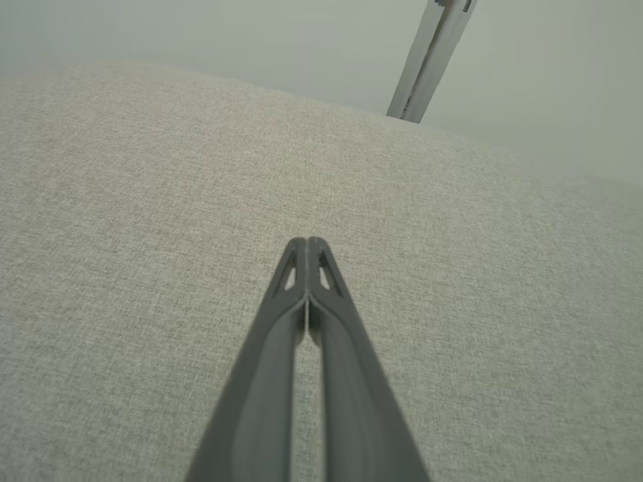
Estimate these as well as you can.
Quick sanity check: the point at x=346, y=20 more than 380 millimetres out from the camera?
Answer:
Yes
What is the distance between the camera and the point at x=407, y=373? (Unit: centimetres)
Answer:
16.7 centimetres
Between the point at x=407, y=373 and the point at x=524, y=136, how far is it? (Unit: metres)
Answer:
0.715 metres
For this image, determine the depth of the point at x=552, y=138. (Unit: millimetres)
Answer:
697 millimetres
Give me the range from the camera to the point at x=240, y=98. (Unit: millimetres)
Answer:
329 millimetres
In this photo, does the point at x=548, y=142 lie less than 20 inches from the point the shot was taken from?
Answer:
No
